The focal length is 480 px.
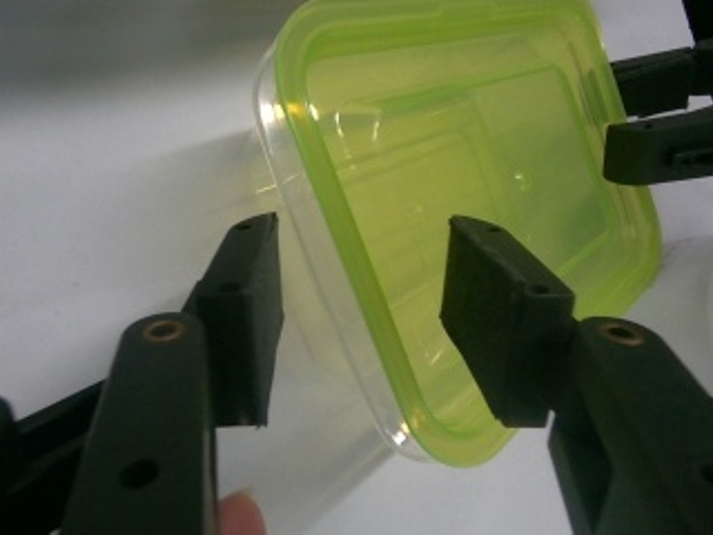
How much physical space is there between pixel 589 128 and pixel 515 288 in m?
0.131

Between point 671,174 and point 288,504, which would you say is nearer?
point 288,504

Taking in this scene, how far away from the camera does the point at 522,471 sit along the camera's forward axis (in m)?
0.198

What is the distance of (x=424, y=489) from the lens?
164 millimetres

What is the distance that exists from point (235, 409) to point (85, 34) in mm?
102

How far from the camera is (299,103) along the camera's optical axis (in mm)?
92

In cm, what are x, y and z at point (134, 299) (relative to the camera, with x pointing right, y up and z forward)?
(-5.4, -0.8, 11.5)

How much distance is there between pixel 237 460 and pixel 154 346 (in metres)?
0.069

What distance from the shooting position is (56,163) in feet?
0.355

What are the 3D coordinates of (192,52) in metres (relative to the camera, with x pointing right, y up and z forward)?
(-0.047, 0.061, 0.134)

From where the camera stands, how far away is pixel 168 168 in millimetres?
125

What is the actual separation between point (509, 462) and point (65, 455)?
172 millimetres

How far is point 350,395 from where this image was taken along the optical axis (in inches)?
5.95

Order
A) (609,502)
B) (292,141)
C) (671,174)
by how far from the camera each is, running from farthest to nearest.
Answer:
1. (671,174)
2. (292,141)
3. (609,502)

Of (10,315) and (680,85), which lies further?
(680,85)

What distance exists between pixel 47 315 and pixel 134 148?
4.6cm

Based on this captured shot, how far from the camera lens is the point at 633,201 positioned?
18.6 centimetres

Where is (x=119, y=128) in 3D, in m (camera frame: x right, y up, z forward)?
(-0.060, 0.035, 0.118)

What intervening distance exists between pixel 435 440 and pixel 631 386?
0.149 feet

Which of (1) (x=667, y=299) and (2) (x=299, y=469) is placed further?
(1) (x=667, y=299)

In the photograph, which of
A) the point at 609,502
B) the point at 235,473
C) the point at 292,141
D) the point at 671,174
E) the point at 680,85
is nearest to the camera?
the point at 609,502

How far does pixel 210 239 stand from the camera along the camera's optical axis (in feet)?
0.426

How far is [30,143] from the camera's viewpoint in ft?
0.346
